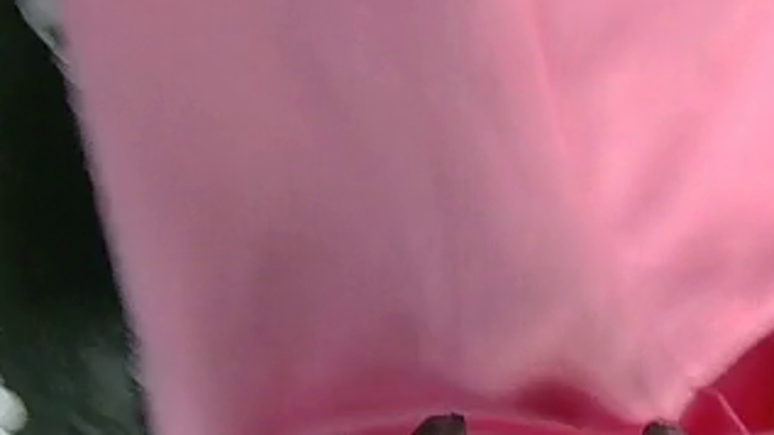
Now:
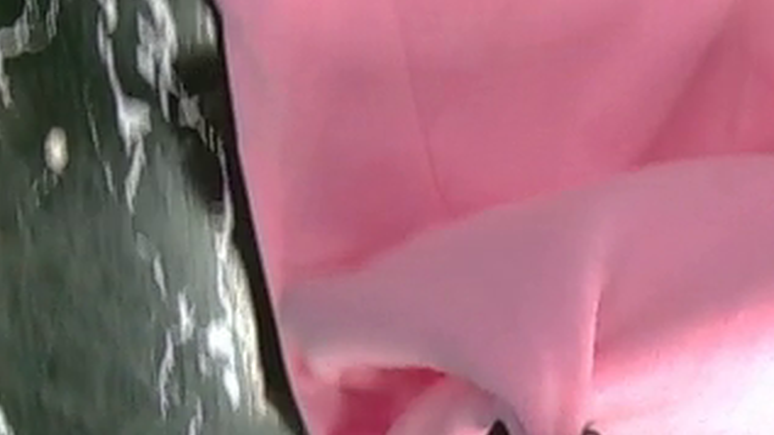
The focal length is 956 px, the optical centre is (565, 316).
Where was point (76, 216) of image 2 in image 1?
out of view
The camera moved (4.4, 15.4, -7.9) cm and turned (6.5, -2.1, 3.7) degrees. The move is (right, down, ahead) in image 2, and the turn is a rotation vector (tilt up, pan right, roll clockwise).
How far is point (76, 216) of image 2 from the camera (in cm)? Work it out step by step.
Match in image 1: out of view, so can't triangulate
Depth by eye ≈ 26.0 cm
